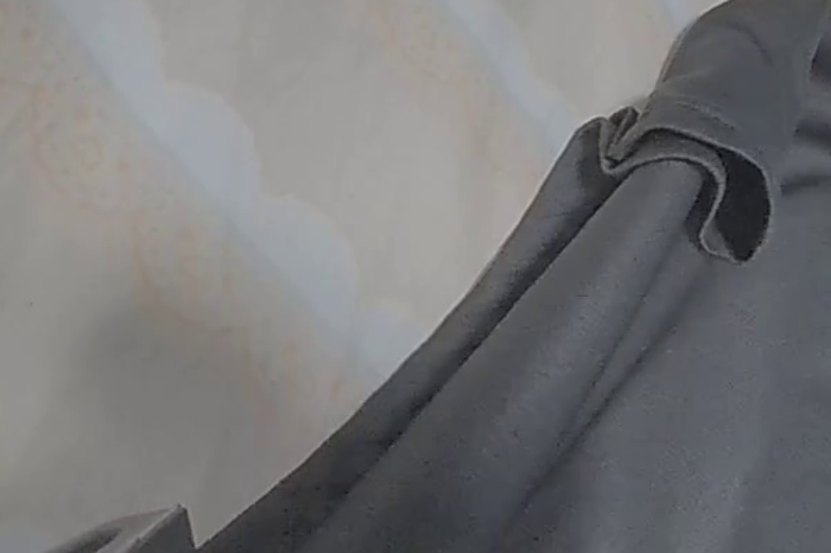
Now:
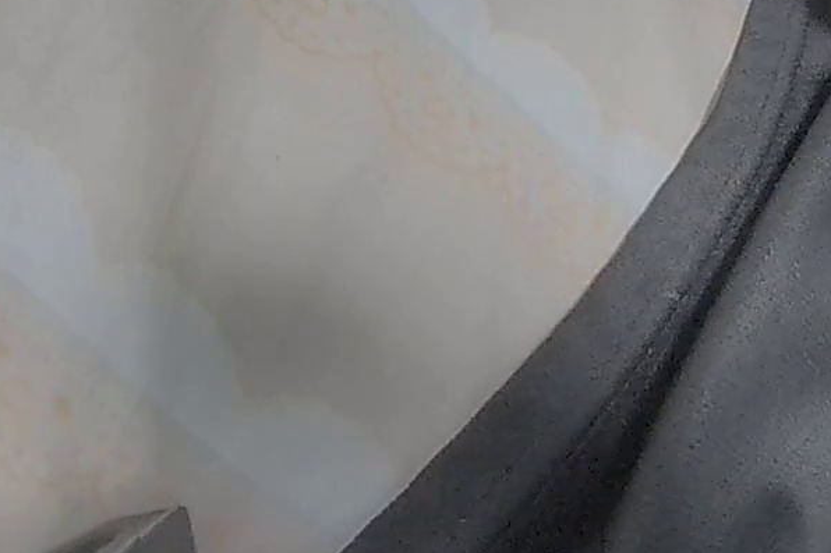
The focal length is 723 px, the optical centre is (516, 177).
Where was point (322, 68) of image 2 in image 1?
[83, 222]
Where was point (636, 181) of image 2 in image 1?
[385, 348]
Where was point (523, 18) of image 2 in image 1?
[296, 180]
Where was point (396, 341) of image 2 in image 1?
[118, 485]
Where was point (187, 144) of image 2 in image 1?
out of view
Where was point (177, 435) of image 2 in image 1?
out of view
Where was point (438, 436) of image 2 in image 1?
out of view
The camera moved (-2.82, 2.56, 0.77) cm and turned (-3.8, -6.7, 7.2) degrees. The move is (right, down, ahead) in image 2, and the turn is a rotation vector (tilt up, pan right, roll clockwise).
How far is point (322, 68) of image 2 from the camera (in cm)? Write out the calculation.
Same point in image 1: (83, 222)
Lens distortion: too large to triangulate
Depth ~ 11.2 cm
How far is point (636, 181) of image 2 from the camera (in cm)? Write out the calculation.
Same point in image 1: (385, 348)
Lens distortion: small
With the camera's turn undone = (385, 348) rotated by (3.8, 6.7, -7.2) degrees = (491, 306)
Shift in x = 491 - 636 = -145 px
Pixels from centre = 491 - 516 = -25 px
Depth = (focal length * move right - pixels from centre * move ahead) / shift = (723 * (-2.82) - (-25) * 0.77) / (-145) = (-2038.86 - (-19.25)) / (-145) = -2019.61 / (-145) = 13.9 cm
